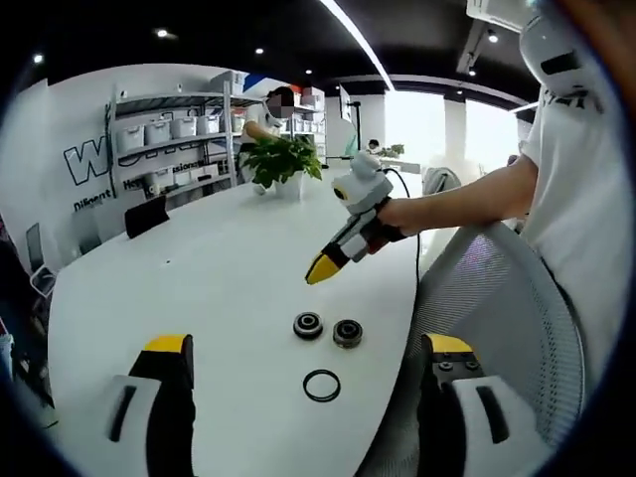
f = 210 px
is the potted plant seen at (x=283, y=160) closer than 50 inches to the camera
yep
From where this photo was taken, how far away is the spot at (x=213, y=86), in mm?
approx. 2160 millimeters
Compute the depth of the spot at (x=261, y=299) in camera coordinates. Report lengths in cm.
approx. 36 centimeters
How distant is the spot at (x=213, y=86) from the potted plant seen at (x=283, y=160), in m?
approx. 2.64 meters
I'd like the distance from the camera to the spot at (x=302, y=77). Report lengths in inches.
approx. 151 inches
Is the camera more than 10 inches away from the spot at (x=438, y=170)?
yep
